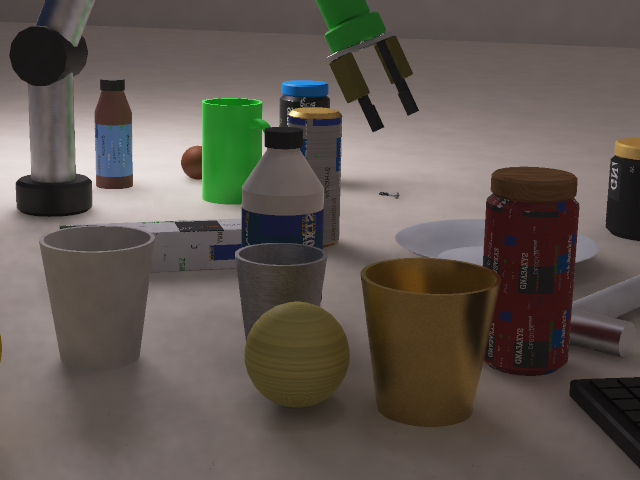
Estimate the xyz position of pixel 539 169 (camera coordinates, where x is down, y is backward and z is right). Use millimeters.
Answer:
(-50, -838, 156)

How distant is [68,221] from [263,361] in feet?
1.923

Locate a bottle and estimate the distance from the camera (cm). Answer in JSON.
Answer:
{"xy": [113, 136], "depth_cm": 141.9}

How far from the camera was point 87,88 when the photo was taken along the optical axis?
2.437 meters

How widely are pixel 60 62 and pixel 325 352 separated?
63.5cm

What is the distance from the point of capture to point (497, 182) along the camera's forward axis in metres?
0.811

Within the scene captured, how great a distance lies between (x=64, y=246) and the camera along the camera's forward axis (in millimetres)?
853

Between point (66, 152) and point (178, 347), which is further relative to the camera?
point (66, 152)

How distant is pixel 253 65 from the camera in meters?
2.990

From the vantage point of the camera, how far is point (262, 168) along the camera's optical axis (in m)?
0.910

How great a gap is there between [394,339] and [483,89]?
1.913 m

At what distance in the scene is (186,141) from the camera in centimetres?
179.9

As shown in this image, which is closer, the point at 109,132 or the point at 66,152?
the point at 66,152

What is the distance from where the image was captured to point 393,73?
1261mm

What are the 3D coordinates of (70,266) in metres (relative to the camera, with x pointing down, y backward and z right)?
(0.018, -0.796, -0.168)

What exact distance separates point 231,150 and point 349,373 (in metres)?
0.570

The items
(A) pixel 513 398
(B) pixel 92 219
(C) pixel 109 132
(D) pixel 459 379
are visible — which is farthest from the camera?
(C) pixel 109 132

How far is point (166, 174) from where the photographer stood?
153.5cm
